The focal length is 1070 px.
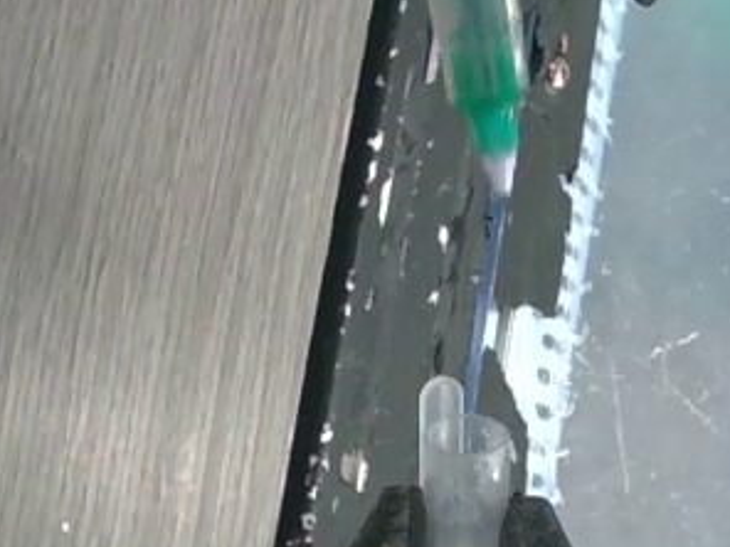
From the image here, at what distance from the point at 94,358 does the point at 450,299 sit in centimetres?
12.0

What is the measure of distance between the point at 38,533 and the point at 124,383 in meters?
0.030

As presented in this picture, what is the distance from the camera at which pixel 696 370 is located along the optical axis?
46.5 centimetres

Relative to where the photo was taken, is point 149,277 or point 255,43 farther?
point 255,43

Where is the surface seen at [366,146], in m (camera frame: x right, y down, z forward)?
(0.001, -0.029, 0.256)

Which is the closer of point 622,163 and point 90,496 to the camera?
point 90,496

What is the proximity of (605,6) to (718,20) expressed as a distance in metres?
0.132

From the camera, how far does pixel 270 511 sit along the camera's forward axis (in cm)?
22.9

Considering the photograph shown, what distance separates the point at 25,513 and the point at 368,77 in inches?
5.11

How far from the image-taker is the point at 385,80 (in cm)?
26.0

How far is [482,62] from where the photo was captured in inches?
4.64

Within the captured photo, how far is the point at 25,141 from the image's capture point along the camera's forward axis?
0.176m

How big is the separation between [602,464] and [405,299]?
14.5cm

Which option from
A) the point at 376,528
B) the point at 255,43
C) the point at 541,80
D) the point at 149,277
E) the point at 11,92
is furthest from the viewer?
the point at 541,80

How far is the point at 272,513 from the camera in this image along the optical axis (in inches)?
9.01

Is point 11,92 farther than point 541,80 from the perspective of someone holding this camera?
No

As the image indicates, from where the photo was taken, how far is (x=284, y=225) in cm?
23.0

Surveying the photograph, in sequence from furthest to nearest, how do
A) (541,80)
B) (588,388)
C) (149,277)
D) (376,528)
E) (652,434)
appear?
(652,434) → (588,388) → (541,80) → (149,277) → (376,528)

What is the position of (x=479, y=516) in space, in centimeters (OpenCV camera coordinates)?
(1.4, 2.9, 12.5)

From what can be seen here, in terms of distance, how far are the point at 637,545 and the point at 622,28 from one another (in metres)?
0.199

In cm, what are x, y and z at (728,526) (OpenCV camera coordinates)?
(18.6, 12.9, 52.0)

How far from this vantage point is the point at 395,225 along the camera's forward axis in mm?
265

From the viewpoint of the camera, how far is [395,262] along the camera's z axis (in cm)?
26.5
